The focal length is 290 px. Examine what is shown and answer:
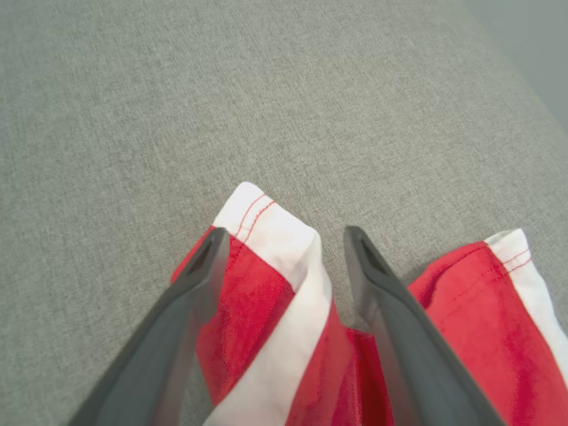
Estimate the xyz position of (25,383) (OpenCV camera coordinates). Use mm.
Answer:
(-88, 58, 93)

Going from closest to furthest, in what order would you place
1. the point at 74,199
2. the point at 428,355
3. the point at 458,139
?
1. the point at 428,355
2. the point at 74,199
3. the point at 458,139

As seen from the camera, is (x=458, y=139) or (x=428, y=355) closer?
(x=428, y=355)

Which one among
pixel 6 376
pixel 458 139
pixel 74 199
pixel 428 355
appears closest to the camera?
pixel 428 355

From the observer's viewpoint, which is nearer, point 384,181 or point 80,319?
point 80,319

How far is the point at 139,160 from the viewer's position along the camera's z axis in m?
0.13

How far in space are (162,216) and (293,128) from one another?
0.07 metres

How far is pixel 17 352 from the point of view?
96 millimetres

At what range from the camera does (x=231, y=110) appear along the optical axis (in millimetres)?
140

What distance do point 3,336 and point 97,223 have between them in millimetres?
50

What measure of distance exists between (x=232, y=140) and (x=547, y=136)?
0.589ft

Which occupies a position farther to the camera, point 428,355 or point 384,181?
point 384,181

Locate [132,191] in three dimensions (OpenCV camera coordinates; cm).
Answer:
(-6.4, -0.9, 12.2)

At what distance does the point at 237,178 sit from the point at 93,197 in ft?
0.20

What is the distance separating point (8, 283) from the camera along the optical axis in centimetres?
10.4

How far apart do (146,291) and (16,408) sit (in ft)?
0.18

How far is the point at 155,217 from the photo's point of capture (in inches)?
4.70

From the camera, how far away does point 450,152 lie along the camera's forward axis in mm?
151

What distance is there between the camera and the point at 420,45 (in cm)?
17.4

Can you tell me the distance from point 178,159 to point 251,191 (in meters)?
0.04

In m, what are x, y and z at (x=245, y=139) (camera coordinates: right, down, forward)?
(-0.018, -0.034, 0.136)

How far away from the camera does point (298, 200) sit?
0.13 metres

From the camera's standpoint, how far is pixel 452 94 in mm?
165
